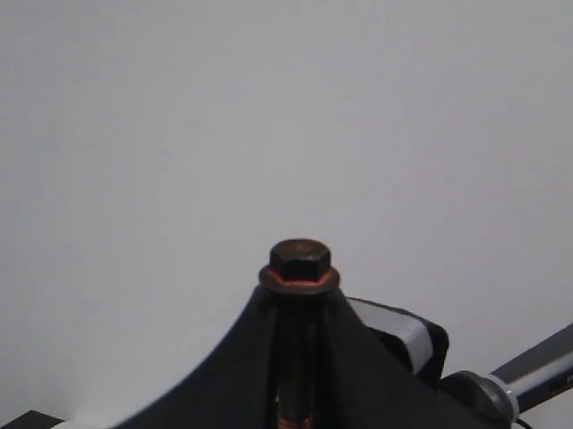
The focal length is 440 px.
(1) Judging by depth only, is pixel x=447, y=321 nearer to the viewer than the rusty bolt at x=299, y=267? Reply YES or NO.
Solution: NO
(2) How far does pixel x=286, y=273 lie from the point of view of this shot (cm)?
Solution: 10.5 centimeters
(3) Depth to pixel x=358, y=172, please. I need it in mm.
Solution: 599 millimeters
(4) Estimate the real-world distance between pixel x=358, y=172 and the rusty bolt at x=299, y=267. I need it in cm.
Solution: 50.5 centimeters
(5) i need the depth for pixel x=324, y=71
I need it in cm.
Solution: 59.1 centimeters
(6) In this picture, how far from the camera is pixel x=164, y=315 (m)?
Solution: 0.689 meters
